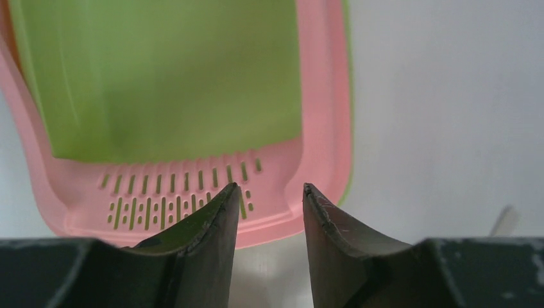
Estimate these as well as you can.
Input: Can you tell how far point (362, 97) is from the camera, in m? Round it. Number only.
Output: 0.37
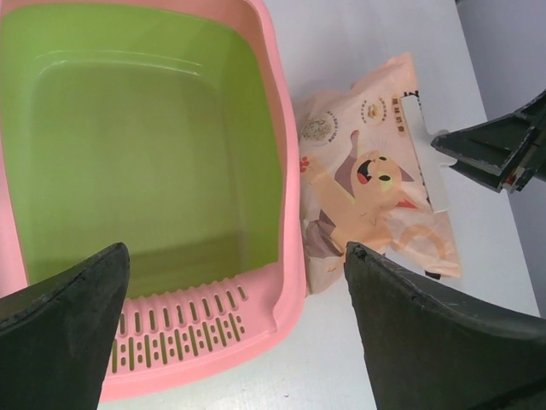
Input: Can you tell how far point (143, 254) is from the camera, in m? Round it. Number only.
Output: 0.39
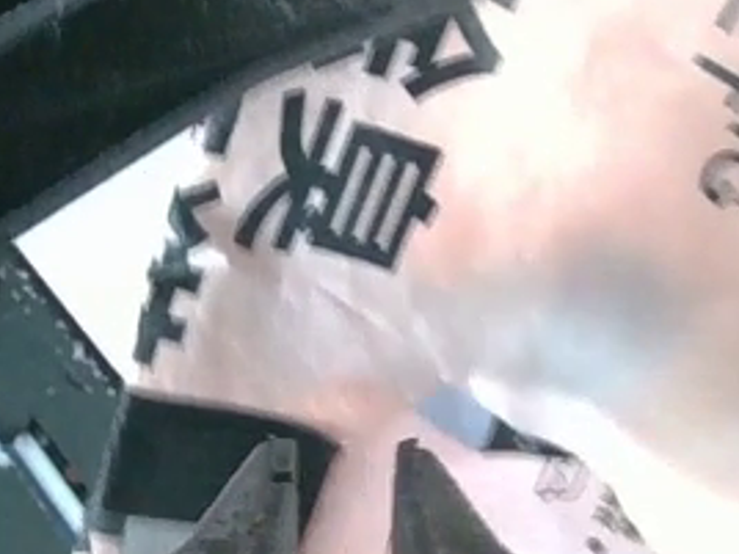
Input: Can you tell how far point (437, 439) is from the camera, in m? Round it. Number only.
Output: 0.16
